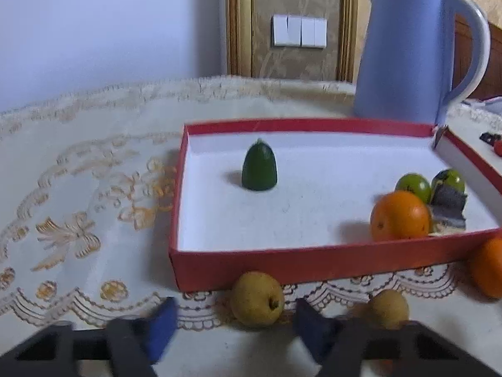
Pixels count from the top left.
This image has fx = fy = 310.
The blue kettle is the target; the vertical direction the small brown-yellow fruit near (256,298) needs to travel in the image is up.
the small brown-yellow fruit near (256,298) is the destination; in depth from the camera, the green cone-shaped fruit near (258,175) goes closer
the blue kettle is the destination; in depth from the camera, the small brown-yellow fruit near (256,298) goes farther
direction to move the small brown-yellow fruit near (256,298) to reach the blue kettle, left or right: right
